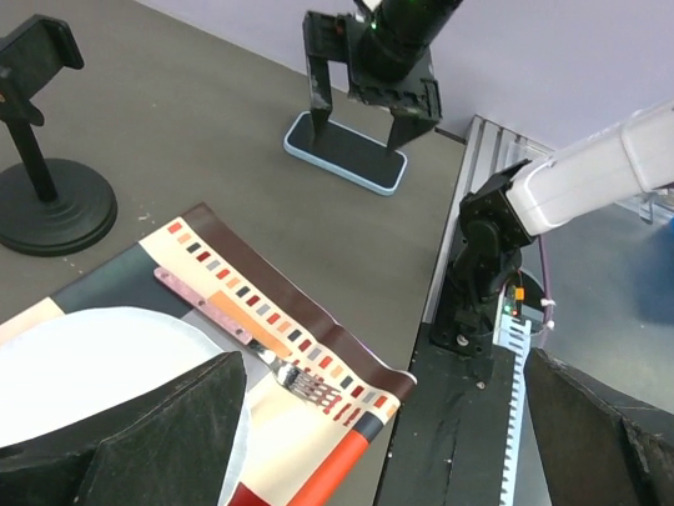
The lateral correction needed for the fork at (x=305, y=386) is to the left.
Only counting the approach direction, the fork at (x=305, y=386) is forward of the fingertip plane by 15 cm.
